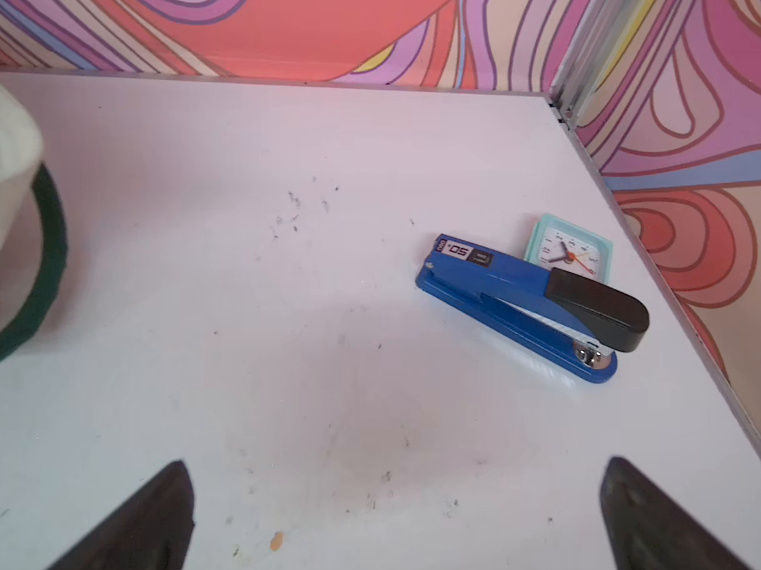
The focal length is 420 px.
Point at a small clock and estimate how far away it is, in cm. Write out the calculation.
Location: (574, 249)
Opposite edges: (530, 234), (610, 265)
Size in pixels = sqrt((610 - 530)**2 + (265 - 234)**2) = 86 px
Actual size ~ 6.7 cm
Depth = focal length * actual size / size in pixels = 420 * 6.7 / 86 = 32.7 cm
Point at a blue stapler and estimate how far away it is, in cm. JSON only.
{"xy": [522, 299], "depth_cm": 28.3}
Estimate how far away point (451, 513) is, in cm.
23.6
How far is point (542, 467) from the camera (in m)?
0.261
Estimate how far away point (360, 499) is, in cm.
23.3
